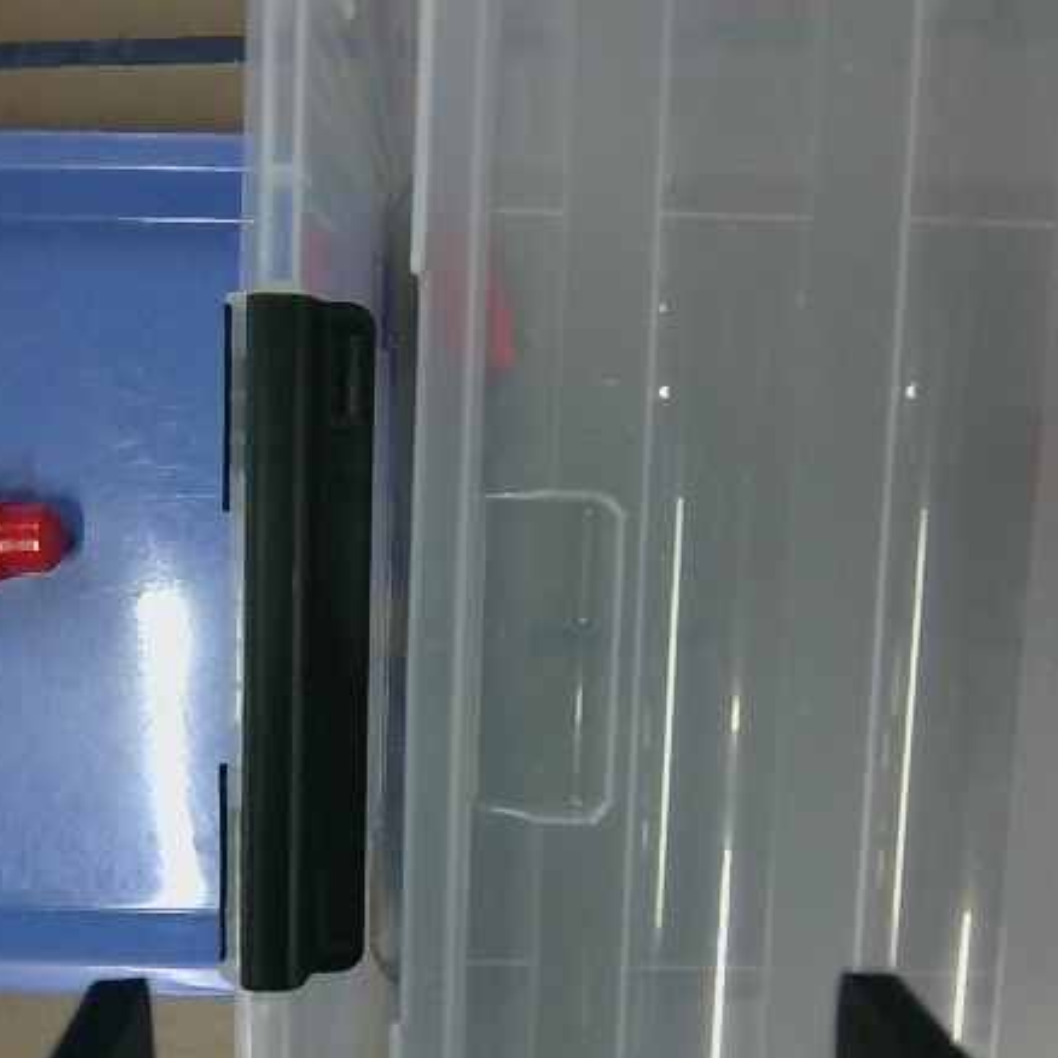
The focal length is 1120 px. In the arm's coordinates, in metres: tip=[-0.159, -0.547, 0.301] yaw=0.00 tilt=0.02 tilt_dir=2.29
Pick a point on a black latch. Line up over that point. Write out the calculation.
Black latch: pixel (303, 351)
Going straight down, the gripper lands at: (456, 661)
Error right in the image ≈ -0.041 m
Error up in the image ≈ 0.106 m
Image right, in the arm's axes = (cos(yaw), sin(yaw)) = (cos(0.00), sin(0.00)) = (1.000, 0.000)
Image up, in the arm's axes = (-sin(yaw), cos(yaw)) = (0.000, 1.000)
Move = error right · image right + error up · image up = -0.041 · (1.000, 0.000) + 0.106 · (0.000, 1.000) = (-0.041, 0.106) m
New position = tip + move = (-0.159, -0.547) + (-0.041, 0.106) = (-0.200, -0.441) m
Distance to move = √((-0.041)² + 0.106²) = 0.114 m
Lined up already (within 0.02 m)? 0.114 ≥ 0.02, so no
